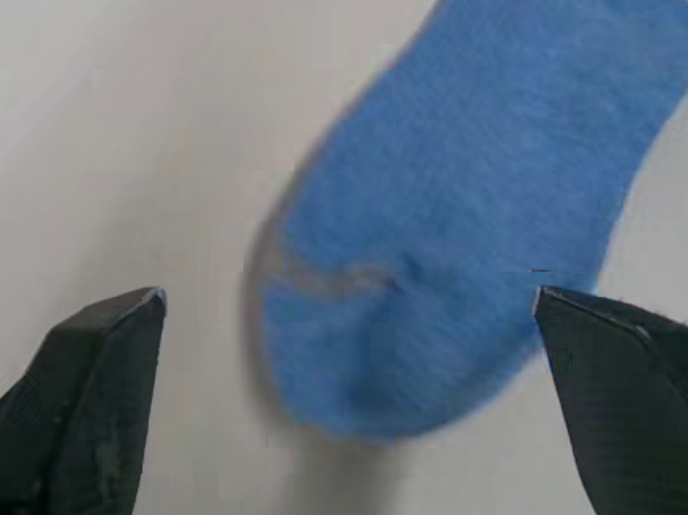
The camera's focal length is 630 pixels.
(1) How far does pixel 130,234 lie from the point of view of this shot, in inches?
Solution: It's 5.6 in away.
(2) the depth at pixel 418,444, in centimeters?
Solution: Pixel 418,444 sits about 13.4 cm away.
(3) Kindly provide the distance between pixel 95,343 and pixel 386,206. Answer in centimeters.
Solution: Straight line: 9.6 cm.
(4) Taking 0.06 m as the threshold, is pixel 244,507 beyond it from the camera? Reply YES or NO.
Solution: YES
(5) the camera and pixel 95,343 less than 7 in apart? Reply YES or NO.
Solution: YES
